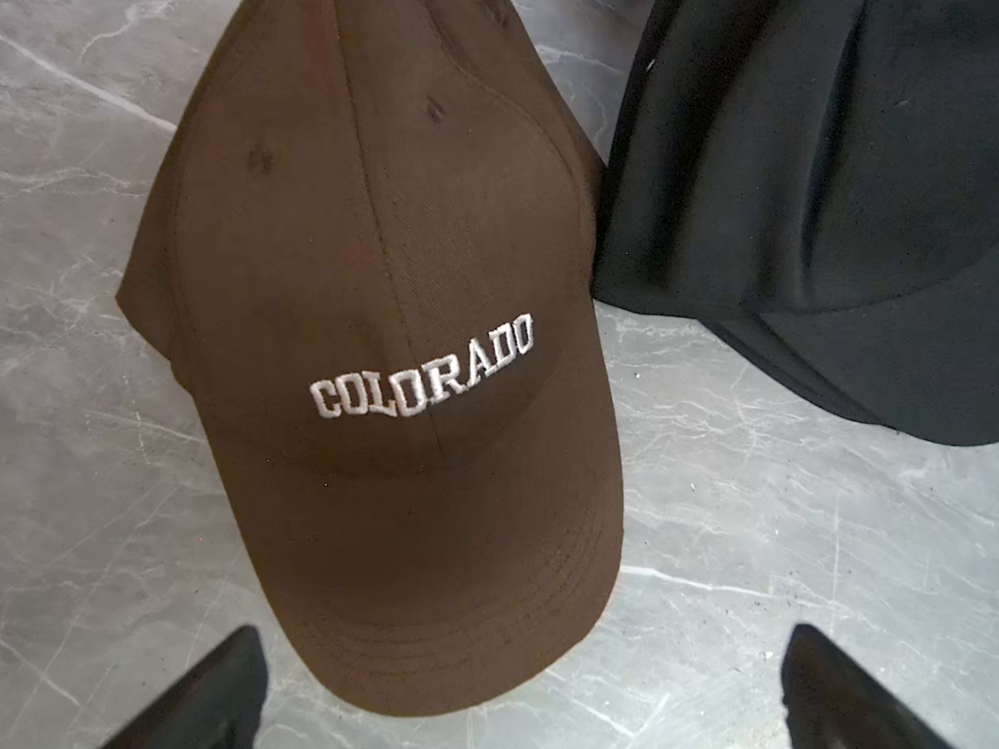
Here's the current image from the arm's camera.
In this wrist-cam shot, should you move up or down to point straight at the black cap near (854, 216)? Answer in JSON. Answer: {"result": "up"}
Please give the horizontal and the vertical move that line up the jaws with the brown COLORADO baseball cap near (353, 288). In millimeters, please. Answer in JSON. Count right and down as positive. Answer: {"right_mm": -48, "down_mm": -38}
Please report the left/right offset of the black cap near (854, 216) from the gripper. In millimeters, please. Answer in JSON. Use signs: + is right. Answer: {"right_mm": 118}
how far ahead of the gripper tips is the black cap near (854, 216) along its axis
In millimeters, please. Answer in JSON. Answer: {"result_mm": 131}
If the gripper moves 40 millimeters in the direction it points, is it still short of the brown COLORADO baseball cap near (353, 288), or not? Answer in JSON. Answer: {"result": true}
